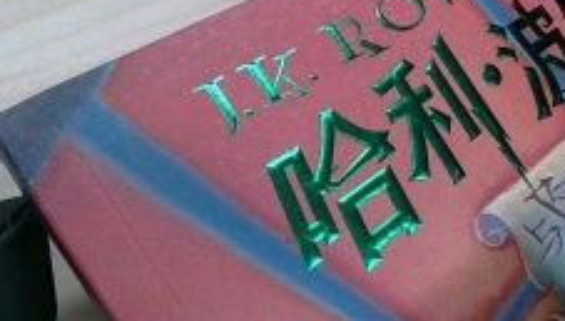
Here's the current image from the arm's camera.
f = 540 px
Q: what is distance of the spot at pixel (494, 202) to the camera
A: 3.6 in
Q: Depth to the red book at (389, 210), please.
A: 3.4 in
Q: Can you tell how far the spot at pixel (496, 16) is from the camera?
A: 4.2 in
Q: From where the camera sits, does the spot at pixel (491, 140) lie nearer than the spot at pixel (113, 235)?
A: Nope
